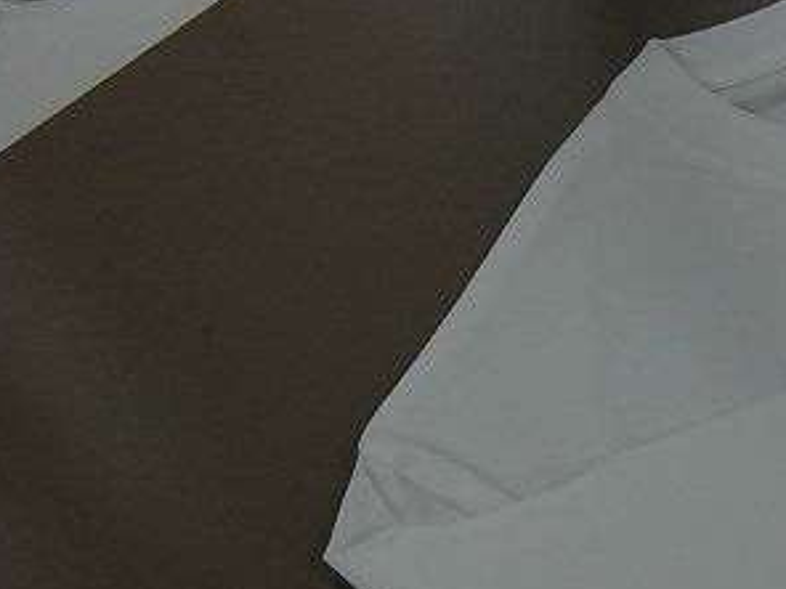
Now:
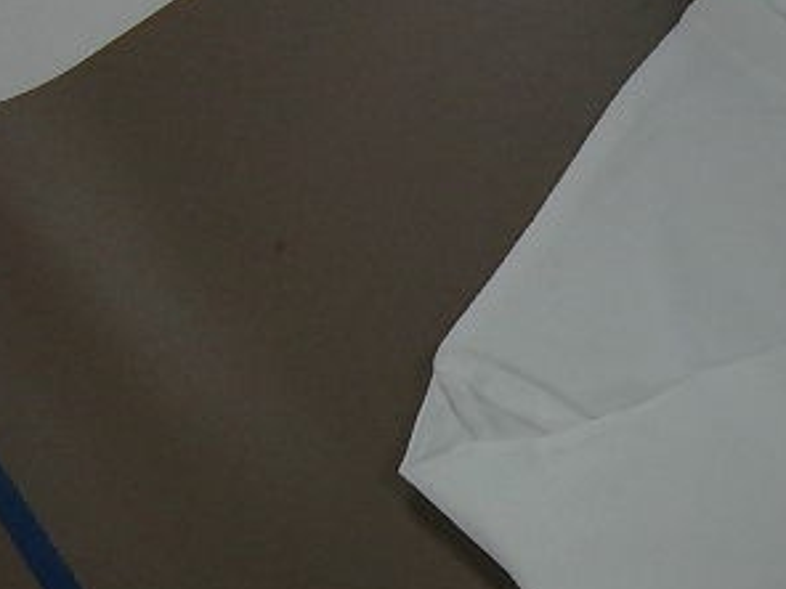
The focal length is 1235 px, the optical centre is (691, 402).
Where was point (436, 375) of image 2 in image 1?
[362, 459]
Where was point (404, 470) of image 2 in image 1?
[328, 557]
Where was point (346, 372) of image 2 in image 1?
[272, 457]
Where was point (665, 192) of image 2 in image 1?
[590, 268]
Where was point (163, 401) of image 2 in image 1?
[90, 489]
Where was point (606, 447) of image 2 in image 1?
[531, 529]
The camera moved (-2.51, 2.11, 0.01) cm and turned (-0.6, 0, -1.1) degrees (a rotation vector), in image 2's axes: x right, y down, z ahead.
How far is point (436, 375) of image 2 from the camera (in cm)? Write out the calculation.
Same point in image 1: (362, 459)
Lens distortion: small
With the camera's turn undone = (362, 459) rotated by (0.6, 0, 1.1) degrees = (361, 440)
Shift in x = 361 − 436 = -75 px
Pixels from centre = 361 − 691 = -330 px
Depth = (focal length × move right − pixels from centre × move ahead) ÷ shift = (1235 × (-2.51) − (-330) × 0.01) ÷ (-75) = (-3099.85 − (-3.3)) ÷ (-75) = -3096.55 ÷ (-75) = 41.3 cm
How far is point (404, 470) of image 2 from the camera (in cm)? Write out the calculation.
Same point in image 1: (328, 557)
Lens distortion: small
With the camera's turn undone = (328, 557) rotated by (0.6, 0, 1.1) degrees = (326, 537)
Shift in x = 326 − 404 = -78 px
Pixels from centre = 326 − 691 = -365 px
Depth = (focal length × move right − pixels from centre × move ahead) ÷ shift = (1235 × (-2.51) − (-365) × 0.01) ÷ (-78) = (-3099.85 − (-3.65)) ÷ (-78) = -3096.2 ÷ (-78) = 39.7 cm
